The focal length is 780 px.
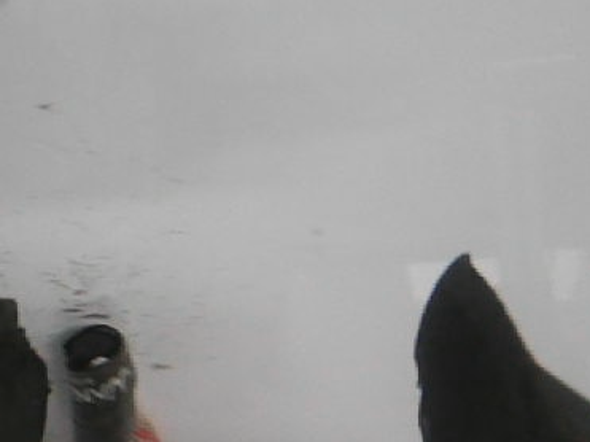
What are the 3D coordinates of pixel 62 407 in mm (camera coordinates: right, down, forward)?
(-79, 64, 264)

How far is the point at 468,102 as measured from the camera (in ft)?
0.719

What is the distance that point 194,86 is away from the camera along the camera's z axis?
0.670 feet

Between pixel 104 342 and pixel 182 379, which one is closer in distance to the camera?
pixel 104 342

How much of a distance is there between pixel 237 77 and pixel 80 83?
0.041 m

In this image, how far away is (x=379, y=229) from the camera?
241mm

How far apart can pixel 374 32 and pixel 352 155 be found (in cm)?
3.7

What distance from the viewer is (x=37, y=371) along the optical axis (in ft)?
0.371

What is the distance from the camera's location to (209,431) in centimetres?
28.1

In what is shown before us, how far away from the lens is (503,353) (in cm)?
9.9

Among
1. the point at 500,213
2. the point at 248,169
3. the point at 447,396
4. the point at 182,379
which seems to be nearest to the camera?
the point at 447,396

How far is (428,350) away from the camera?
120 millimetres

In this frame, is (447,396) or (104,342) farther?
(104,342)

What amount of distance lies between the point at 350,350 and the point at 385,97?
9.5cm

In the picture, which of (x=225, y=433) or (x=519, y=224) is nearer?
(x=519, y=224)

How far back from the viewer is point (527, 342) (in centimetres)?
27.8

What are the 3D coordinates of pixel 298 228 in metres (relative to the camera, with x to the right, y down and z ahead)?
(0.001, 0.002, 0.237)

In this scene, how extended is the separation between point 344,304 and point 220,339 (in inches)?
1.66

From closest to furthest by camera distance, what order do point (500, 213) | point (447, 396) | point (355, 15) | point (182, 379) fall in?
point (447, 396)
point (355, 15)
point (500, 213)
point (182, 379)

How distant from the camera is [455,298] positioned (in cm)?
11.1

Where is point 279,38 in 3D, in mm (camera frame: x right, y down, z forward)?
(-4, -47, 200)

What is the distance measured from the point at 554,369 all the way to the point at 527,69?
4.79 inches

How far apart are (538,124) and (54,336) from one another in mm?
160
